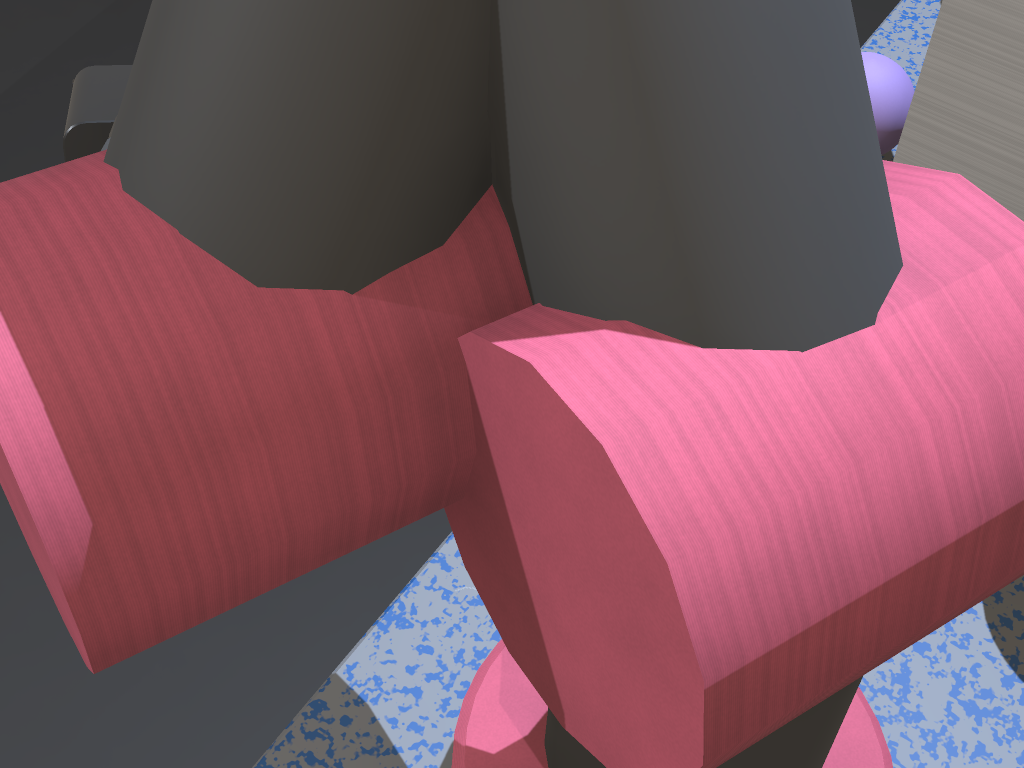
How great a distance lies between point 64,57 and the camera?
2.00 m

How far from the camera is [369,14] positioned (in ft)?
0.77

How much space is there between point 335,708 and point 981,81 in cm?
38.1

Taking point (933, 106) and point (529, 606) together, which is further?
point (933, 106)

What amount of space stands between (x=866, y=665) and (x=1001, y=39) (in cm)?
37.4

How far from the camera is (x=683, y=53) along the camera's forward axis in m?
0.23

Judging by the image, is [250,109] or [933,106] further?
[933,106]

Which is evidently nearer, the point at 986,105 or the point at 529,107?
the point at 529,107

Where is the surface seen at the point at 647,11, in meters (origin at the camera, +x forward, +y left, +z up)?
(0.228, -0.024, 0.066)

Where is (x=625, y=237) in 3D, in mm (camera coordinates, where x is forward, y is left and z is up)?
(244, -21, 28)

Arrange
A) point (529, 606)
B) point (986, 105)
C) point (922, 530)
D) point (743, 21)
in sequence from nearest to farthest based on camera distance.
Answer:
1. point (743, 21)
2. point (922, 530)
3. point (529, 606)
4. point (986, 105)

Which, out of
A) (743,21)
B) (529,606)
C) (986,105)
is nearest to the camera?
(743,21)

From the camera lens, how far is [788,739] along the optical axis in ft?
1.04

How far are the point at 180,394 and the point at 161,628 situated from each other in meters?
0.06

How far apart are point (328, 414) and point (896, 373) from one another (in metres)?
0.11

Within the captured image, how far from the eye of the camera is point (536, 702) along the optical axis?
1.351 feet

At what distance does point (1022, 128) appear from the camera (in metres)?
0.56

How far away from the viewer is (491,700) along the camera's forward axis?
412 mm

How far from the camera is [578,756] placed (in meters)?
0.36

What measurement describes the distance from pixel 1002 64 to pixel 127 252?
433 mm

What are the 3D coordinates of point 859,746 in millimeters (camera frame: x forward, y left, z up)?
(405, -109, -114)

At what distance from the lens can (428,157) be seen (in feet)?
0.82

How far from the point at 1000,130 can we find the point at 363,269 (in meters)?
0.41
